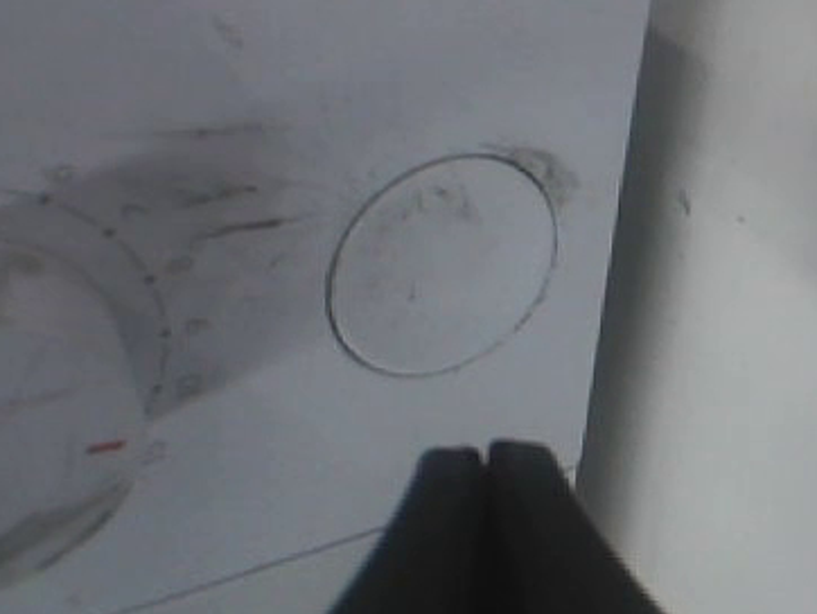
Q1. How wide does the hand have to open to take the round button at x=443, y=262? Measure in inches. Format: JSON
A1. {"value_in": 1.4}

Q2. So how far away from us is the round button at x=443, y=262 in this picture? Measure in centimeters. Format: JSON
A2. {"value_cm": 15.5}

